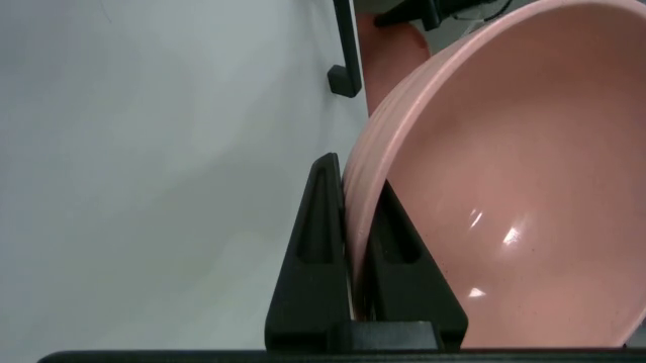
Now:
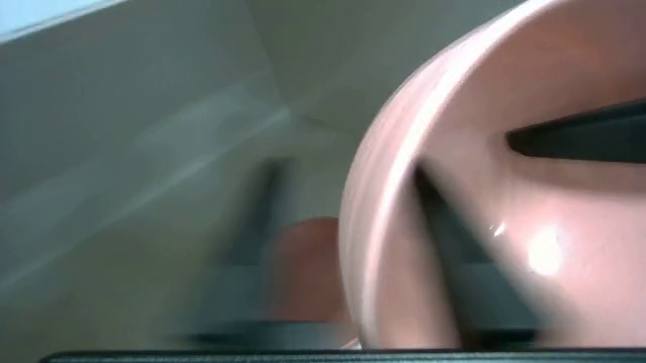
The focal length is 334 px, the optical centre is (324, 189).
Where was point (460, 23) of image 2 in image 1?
out of view
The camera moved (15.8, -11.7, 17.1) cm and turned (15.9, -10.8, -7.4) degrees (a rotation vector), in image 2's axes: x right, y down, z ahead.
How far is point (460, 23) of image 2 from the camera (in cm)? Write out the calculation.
Match in image 1: out of view, so can't triangulate
Depth ~ 30.2 cm
